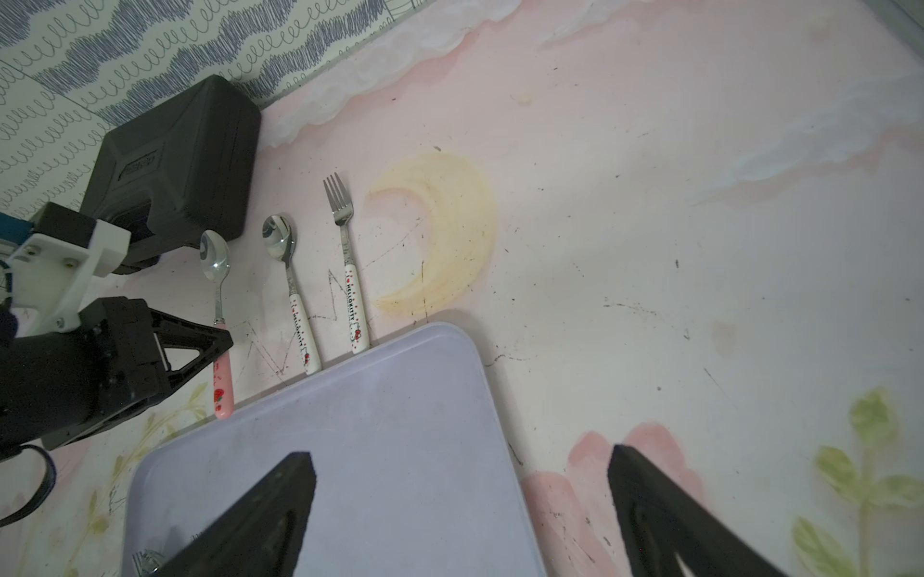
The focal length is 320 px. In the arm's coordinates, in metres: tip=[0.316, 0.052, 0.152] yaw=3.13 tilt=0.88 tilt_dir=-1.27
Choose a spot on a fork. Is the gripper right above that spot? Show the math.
Fork: at (341, 205)
Spot straight below the gripper: (530, 438)
Offset right in the image ≈ -0.181 m
Offset up in the image ≈ 0.206 m
Image right, in the arm's axes = (cos(yaw), sin(yaw)) = (cos(3.13), sin(3.13)) = (-1.000, 0.012)
Image up, in the arm's axes = (-sin(yaw), cos(yaw)) = (-0.012, -1.000)
Move = offset right · image right + offset up · image up = -0.181 · (-1.000, 0.012) + 0.206 · (-0.012, -1.000) = (0.179, -0.208) m
New position = tip + move = (0.316, 0.052) + (0.179, -0.208) = (0.495, -0.156) m
Length of the move = √(0.179² + (-0.208)²) = 0.274 m
Lined up (within 0.02 m)? 0.274 ≥ 0.02, so no
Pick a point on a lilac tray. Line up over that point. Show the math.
Lilac tray: at (418, 508)
Spot straight below the gripper: (530, 438)
Offset right in the image ≈ -0.081 m
Offset up in the image ≈ -0.045 m
Image right, in the arm's axes = (cos(yaw), sin(yaw)) = (cos(3.13), sin(3.13)) = (-1.000, 0.012)
Image up, in the arm's axes = (-sin(yaw), cos(yaw)) = (-0.012, -1.000)
Move = offset right · image right + offset up · image up = -0.081 · (-1.000, 0.012) + (-0.045) · (-0.012, -1.000) = (0.082, 0.044) m
New position = tip + move = (0.316, 0.052) + (0.082, 0.044) = (0.398, 0.096) m
Length of the move = √(0.082² + 0.044²) = 0.093 m
Already lined up (within 0.02 m)? 0.093 ≥ 0.02, so no
